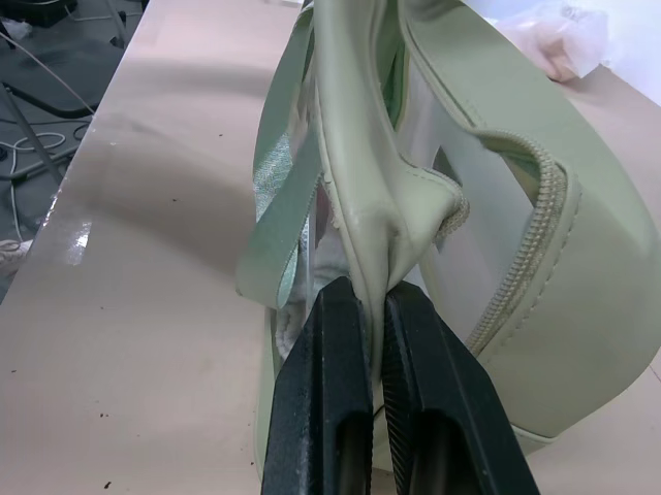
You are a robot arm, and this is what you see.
- How far apart are pixel (387,350) and pixel (175,293) in real space, point to point? [mm]
- about 184 mm
- How far apart are pixel (589,249) and pixel (599,249) in real space, point to point? [mm]
- about 2 mm
- How far apart are pixel (146,79) and pixel (237,466) in real space, point to point? [mm]
- about 375 mm
- How much further away from here is pixel (237,466) than pixel (599,249)? [mm]
- about 91 mm
- What is the distance between the camera and pixel (589,249)? [mm]
- about 84 mm
- Quick one: depth of pixel (491,405)? [mm]
- about 63 mm
